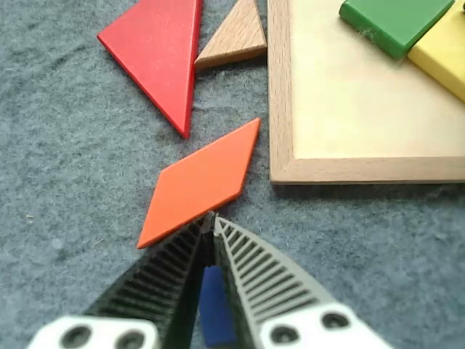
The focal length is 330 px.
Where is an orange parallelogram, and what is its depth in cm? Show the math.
Position in the image: (204, 182)
Edges: (184, 157), (213, 210)
Span in pixels = √((213 − 184)² + (210 − 157)²) = 60 px
True span ≈ 2.6 cm
Depth = focal length × true span / span in pixels = 330 × 2.6 / 60 = 14.3 cm
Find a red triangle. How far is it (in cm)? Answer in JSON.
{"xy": [156, 51], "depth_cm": 15.3}
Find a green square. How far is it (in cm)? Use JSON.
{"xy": [396, 22], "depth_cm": 14.2}
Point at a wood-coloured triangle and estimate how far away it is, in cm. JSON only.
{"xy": [236, 37], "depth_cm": 15.1}
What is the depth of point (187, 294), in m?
0.09
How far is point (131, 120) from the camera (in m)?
0.16
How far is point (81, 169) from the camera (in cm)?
15.3
